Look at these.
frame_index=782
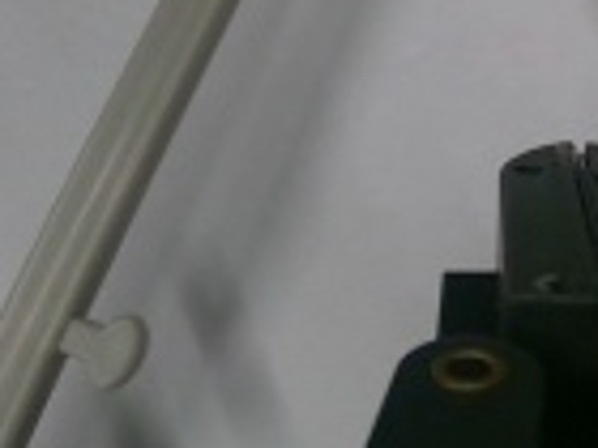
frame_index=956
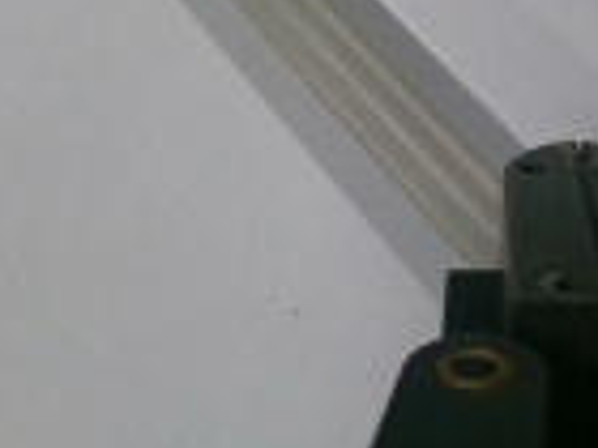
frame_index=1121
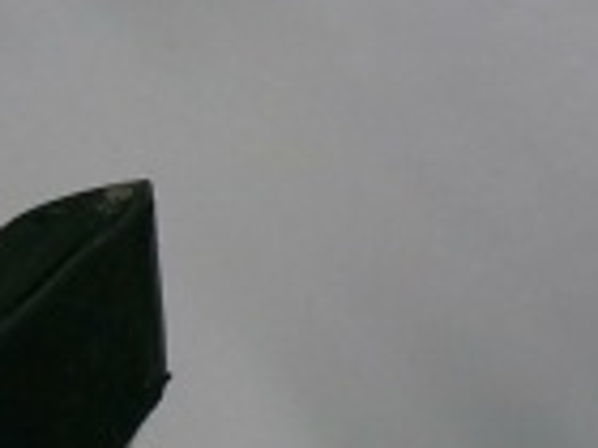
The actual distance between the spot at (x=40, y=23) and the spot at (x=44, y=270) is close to 10.0 inches.
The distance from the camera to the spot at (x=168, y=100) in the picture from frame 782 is 5.3 inches.
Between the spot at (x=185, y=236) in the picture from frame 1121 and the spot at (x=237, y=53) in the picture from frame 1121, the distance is 2.6 inches.
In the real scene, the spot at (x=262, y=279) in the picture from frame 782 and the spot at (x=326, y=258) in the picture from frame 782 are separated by 0.4 inches, point to point.
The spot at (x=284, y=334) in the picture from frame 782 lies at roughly 5.8 inches from the camera.
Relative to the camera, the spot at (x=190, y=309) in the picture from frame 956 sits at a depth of 5.8 inches.
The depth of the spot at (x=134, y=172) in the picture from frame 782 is 5.3 inches.
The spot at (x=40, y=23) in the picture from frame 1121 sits 12.4 inches from the camera.
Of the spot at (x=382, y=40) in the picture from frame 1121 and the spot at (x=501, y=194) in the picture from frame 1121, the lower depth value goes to the spot at (x=501, y=194) in the picture from frame 1121.
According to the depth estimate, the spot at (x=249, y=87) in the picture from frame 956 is 6.0 inches from the camera.
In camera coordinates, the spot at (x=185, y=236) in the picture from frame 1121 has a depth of 10.2 inches.
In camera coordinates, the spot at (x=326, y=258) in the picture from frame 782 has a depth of 5.8 inches.
